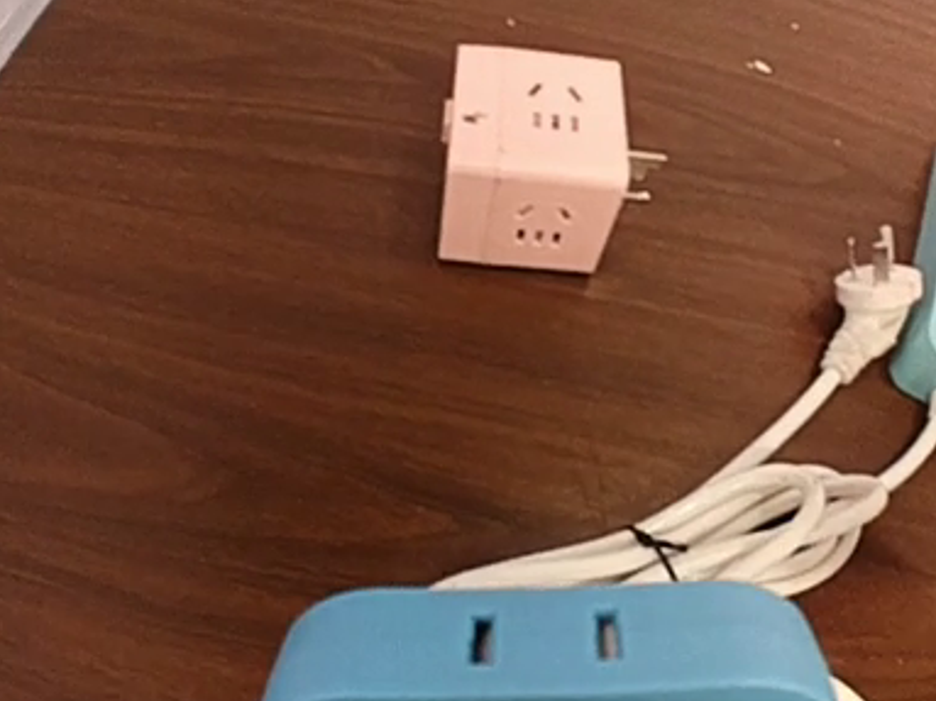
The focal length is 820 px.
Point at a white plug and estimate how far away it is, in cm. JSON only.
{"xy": [546, 167], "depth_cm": 26.0}
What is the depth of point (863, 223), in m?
0.35
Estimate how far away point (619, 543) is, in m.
0.25
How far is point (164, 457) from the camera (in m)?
0.25
